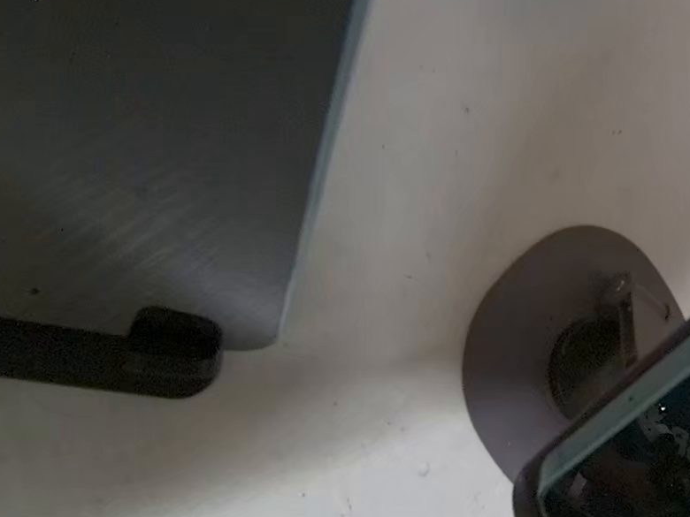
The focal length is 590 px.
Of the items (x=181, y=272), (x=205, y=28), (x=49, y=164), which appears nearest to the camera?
(x=205, y=28)

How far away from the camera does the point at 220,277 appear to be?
0.345 feet

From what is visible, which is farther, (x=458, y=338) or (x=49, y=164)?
(x=458, y=338)

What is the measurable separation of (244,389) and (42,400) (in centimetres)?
3.9

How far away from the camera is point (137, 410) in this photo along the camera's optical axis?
153 mm

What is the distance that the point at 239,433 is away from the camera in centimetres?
15.5

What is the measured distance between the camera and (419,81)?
0.176m

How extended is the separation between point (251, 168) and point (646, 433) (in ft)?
0.260

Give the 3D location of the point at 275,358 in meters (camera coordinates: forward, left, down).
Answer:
(0.159, 0.016, 0.024)

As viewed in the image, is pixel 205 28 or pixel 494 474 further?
pixel 494 474

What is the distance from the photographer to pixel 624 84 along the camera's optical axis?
188mm

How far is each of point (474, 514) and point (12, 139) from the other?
132mm

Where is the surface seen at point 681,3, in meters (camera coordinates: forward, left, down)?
(0.197, -0.118, -0.085)

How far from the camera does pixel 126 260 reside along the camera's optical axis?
105 millimetres

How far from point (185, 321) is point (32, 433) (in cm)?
5.1

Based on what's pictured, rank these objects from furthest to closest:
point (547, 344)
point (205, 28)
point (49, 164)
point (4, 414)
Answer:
1. point (547, 344)
2. point (4, 414)
3. point (49, 164)
4. point (205, 28)

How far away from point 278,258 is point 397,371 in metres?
0.076

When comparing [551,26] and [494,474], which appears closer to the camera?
[494,474]

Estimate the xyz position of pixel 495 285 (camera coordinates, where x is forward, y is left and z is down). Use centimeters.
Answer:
(17.0, -4.4, 0.7)

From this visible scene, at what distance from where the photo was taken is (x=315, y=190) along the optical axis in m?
0.081

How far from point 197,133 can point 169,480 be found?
102mm

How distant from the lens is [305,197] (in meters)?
0.081

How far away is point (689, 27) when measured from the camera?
19.6cm
